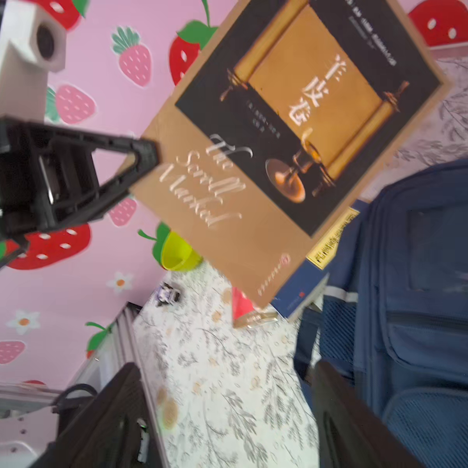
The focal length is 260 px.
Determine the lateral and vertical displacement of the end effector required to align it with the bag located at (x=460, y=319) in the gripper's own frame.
19.1 cm right, 6.9 cm down
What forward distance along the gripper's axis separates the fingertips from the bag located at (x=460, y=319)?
9.4 cm
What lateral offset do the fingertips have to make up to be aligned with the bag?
19.1 cm right
